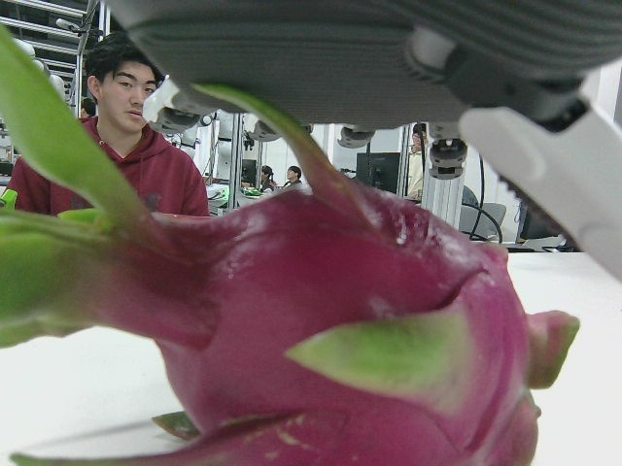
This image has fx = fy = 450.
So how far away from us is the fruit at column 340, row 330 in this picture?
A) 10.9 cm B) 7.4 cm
A
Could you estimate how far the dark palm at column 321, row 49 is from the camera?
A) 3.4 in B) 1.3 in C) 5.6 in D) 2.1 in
A
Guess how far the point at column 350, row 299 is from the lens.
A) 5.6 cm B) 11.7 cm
B
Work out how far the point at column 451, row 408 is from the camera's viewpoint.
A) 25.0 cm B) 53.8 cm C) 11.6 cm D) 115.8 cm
C
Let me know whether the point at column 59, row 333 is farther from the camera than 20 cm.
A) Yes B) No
B
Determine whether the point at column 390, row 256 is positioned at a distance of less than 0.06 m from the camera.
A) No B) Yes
A
